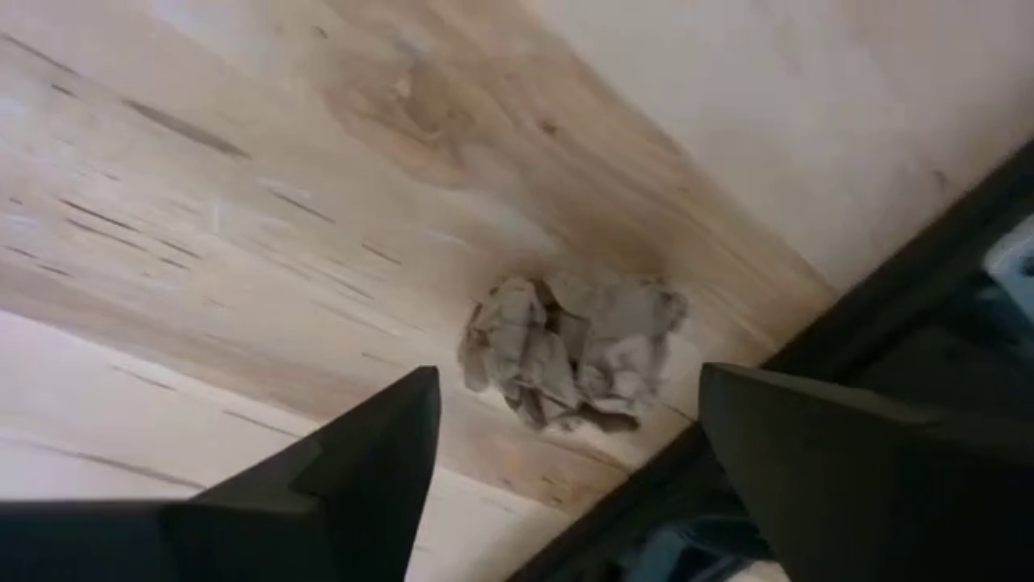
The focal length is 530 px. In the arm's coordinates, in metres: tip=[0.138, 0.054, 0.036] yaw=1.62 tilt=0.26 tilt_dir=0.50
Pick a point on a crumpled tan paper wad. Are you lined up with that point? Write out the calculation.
Crumpled tan paper wad: pixel (569, 351)
Where the gripper would land: (535, 259)
Offset right in the image ≈ 0.008 m
Offset up in the image ≈ -0.023 m
Image right, in the arm's axes = (cos(yaw), sin(yaw)) = (cos(1.62), sin(1.62)) = (-0.049, 0.999)
Image up, in the arm's axes = (-sin(yaw), cos(yaw)) = (-0.999, -0.049)
Move = offset right × image right + offset up × image up = 0.008 × (-0.049, 0.999) + (-0.023) × (-0.999, -0.049) = (0.023, 0.009) m
New position = tip + move = (0.138, 0.054) + (0.023, 0.009) = (0.161, 0.063) m
Distance to move = √(0.023² + 0.009²) = 0.025 m
Lined up (within 0.02 m)? 0.025 ≥ 0.02, so no
